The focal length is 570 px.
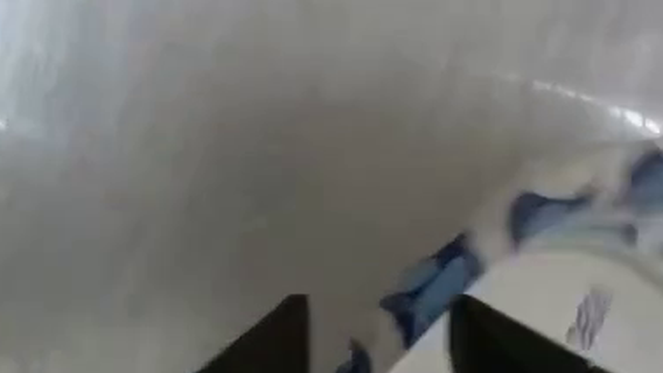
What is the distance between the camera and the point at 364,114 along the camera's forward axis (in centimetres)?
14.8

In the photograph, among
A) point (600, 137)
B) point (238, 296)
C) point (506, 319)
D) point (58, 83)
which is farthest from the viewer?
point (600, 137)

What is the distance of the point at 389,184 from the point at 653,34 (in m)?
0.097

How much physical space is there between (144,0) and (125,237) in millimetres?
53

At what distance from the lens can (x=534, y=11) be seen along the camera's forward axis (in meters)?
0.160

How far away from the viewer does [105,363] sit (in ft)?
0.438

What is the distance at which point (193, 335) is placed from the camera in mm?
140

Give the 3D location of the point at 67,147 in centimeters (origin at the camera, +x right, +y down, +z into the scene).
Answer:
(-5.9, -0.8, 12.6)

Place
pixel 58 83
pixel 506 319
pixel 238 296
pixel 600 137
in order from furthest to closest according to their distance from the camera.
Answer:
pixel 600 137 > pixel 238 296 > pixel 58 83 > pixel 506 319

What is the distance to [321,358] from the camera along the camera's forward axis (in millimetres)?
150

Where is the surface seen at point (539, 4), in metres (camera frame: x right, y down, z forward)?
(0.057, -0.050, 0.160)

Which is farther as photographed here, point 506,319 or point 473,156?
point 473,156

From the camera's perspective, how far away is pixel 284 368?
0.245 feet

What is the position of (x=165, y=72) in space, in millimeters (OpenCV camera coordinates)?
(-38, -26, 130)

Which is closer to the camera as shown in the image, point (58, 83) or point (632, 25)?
point (58, 83)

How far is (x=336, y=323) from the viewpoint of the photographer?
150 millimetres

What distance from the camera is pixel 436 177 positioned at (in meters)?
0.158

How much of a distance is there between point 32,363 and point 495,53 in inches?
5.54

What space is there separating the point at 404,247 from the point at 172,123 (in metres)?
0.068

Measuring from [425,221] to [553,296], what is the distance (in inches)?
1.49

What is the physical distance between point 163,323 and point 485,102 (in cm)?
10.4

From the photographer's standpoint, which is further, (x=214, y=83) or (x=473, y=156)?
(x=473, y=156)

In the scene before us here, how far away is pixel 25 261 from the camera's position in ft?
0.404
